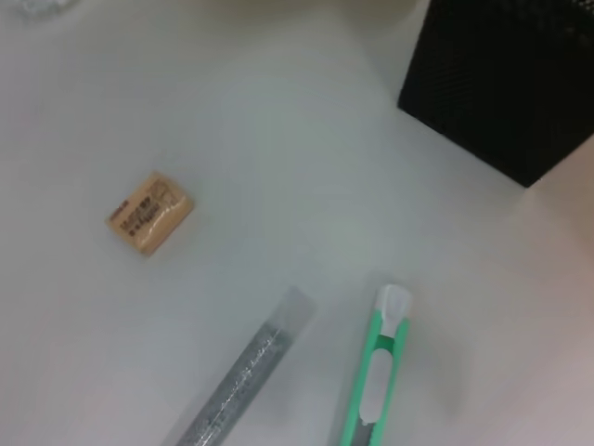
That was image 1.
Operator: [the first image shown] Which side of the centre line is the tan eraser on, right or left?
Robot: left
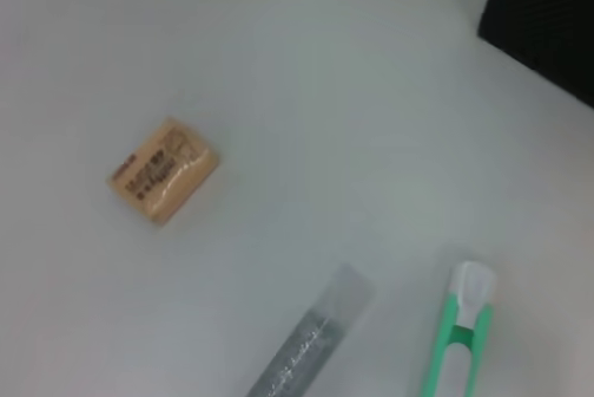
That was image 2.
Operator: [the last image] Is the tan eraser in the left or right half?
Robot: left
